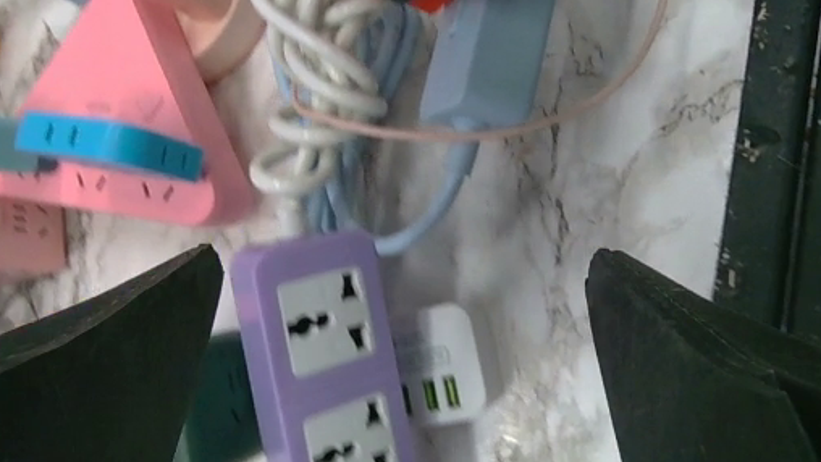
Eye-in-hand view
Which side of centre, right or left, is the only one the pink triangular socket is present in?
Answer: left
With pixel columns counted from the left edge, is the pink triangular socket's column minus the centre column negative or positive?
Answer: negative
